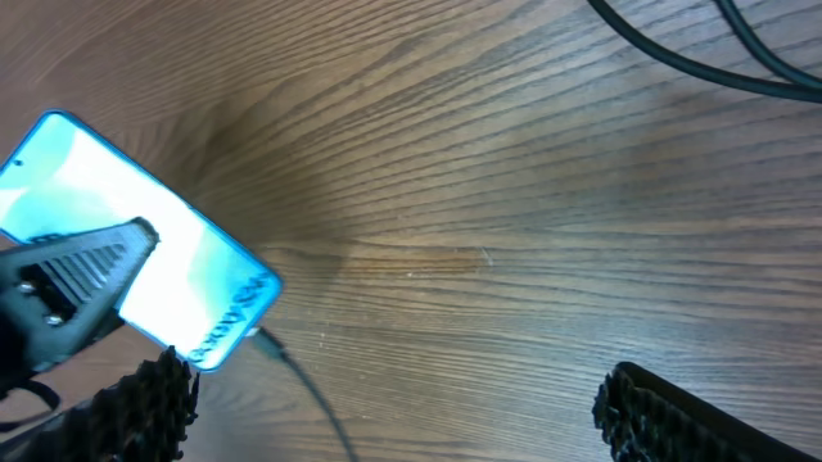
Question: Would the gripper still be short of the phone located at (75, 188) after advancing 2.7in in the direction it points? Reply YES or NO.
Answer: YES

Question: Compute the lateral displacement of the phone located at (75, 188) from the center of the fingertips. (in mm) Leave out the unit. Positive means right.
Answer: -169

